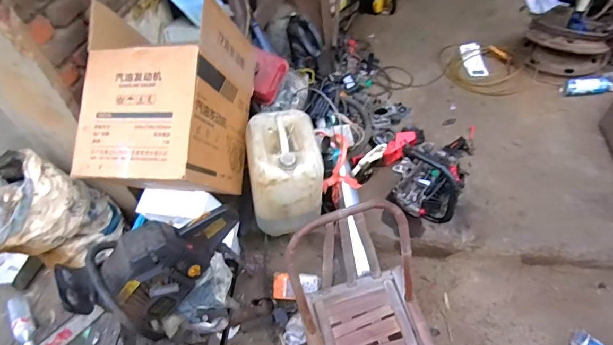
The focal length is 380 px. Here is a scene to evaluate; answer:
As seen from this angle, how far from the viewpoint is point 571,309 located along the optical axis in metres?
1.334

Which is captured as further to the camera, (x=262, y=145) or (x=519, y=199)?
(x=519, y=199)

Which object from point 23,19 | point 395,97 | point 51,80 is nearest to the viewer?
point 23,19

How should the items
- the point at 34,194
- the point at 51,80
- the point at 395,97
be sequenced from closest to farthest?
the point at 51,80 < the point at 34,194 < the point at 395,97

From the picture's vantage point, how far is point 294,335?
1.345 m

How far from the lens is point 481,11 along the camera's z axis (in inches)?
84.61

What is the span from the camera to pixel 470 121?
66.90 inches

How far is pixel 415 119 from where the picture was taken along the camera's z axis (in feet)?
5.751

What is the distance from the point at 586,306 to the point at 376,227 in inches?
28.91

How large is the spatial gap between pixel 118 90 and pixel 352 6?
1645 mm

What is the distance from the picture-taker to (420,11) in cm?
219.8

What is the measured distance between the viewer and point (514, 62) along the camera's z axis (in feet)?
6.053

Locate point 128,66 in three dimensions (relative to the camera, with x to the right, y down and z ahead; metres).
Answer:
(-0.474, -0.282, 0.999)

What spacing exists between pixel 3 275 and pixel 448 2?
2.632 meters

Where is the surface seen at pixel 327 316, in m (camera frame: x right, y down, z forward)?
(0.061, 0.441, 1.192)

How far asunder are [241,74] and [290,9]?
661 millimetres

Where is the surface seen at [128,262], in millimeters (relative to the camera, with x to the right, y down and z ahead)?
(-444, 225, 941)

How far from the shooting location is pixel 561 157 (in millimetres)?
1538

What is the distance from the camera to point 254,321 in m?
1.394

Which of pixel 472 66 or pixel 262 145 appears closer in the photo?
pixel 262 145

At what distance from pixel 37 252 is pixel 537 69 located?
215.8 centimetres

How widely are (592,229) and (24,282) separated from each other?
85.91 inches

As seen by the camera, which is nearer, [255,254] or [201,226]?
[201,226]
